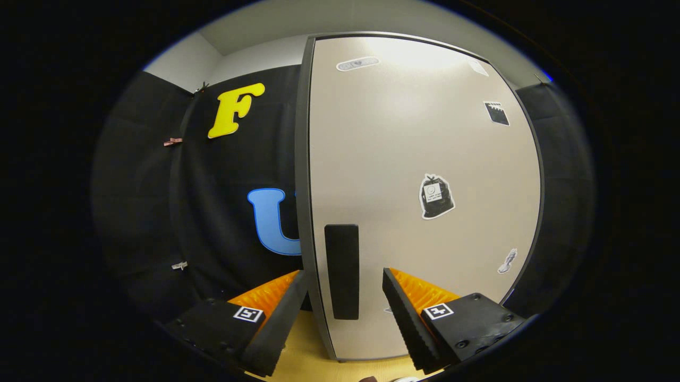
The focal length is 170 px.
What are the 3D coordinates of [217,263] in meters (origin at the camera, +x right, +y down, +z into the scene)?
(-0.578, 0.340, 0.577)

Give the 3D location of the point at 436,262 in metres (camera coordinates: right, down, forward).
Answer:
(0.109, 0.087, 0.172)

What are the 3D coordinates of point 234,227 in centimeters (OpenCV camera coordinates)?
(-45.2, 14.0, 60.0)

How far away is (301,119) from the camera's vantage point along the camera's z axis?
173mm

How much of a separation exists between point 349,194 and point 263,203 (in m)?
0.53

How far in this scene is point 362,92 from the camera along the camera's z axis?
163 mm

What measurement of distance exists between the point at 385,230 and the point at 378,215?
0.066ft

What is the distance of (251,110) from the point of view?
0.58 metres

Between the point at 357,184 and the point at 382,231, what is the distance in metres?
0.06

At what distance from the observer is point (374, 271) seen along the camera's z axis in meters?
0.18

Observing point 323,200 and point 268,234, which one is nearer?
point 323,200

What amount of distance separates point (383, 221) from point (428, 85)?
20.2 centimetres

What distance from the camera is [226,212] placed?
59.5cm

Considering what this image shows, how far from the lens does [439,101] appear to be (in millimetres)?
156

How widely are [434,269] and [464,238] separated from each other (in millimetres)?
56

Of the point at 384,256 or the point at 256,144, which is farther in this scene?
the point at 256,144

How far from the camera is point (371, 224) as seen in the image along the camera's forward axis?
174 millimetres

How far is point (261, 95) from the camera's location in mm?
576

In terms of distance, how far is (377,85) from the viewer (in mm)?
161

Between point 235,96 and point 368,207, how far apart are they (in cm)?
87.2

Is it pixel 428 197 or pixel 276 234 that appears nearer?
pixel 428 197
